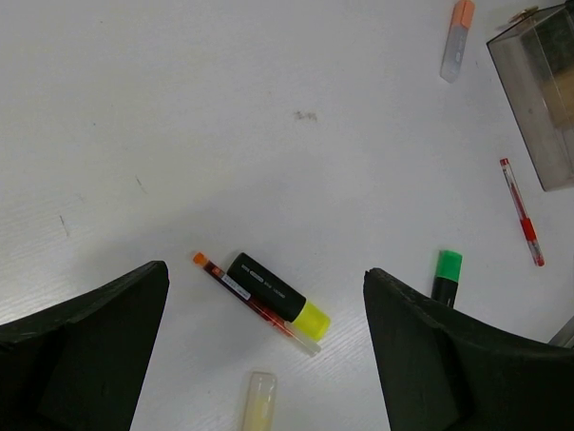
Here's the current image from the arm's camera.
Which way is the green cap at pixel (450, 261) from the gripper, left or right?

Right.

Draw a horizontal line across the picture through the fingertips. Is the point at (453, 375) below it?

Yes.

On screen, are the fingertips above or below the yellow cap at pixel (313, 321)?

Above.

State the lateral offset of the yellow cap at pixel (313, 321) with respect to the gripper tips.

Right: 37 millimetres.

